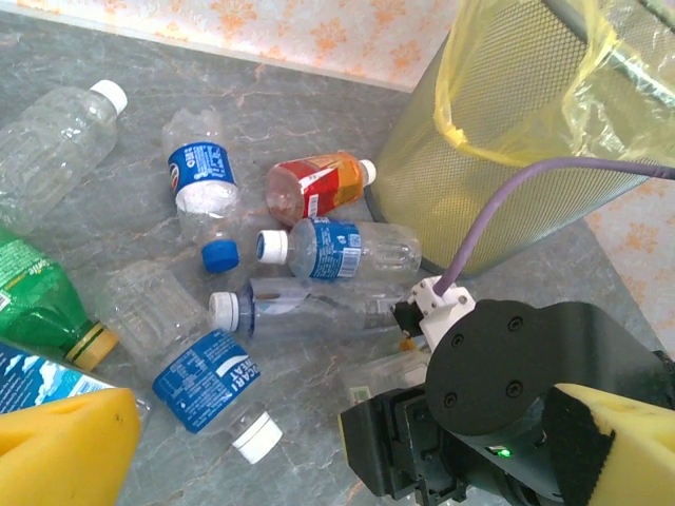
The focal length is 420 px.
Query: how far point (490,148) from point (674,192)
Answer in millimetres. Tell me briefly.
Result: The vector from point (490,148) to point (674,192) has a length of 536 millimetres.
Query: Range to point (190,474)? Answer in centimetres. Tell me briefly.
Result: The z-distance from the camera to point (190,474) is 29.4 centimetres.
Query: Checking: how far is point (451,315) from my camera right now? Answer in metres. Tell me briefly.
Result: Point (451,315) sits 0.246 metres from the camera.
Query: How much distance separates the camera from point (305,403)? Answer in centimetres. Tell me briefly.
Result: The camera sees point (305,403) at a depth of 35.5 centimetres.
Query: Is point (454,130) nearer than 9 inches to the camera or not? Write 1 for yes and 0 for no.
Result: 0
